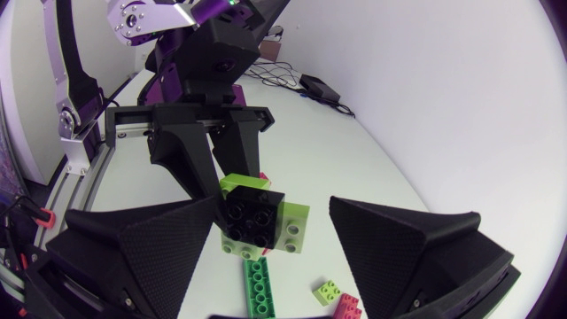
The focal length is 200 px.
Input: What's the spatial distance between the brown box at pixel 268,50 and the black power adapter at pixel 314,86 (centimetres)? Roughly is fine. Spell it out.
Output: one hundred thirty-two centimetres
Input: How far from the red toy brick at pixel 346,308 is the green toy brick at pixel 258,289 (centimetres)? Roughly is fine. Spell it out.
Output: thirteen centimetres
